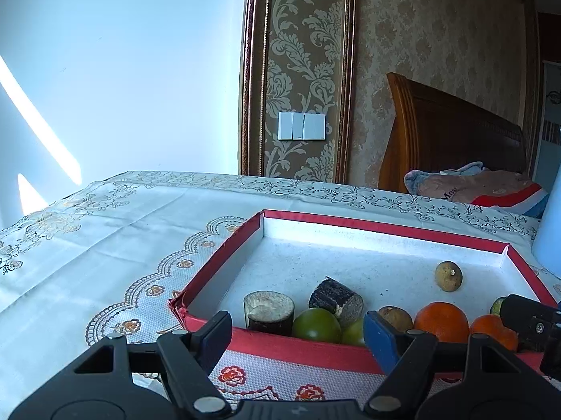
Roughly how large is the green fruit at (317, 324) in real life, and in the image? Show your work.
True size ≈ 3.1 cm
Opposite edges: (294, 321), (340, 327)
Apparent size = √((340 − 294)² + (327 − 321)²) = 46 px
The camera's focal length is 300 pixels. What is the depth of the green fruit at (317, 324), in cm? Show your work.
Depth = focal length × true size / apparent size = 300 × 3.1 / 46 = 20.2 cm
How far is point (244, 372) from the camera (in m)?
0.19
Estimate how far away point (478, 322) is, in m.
0.19
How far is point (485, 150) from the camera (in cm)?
151.2
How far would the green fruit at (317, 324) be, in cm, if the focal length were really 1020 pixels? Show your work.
Depth = focal length × true size / apparent size = 1020 × 3.1 / 46 = 68.7 cm
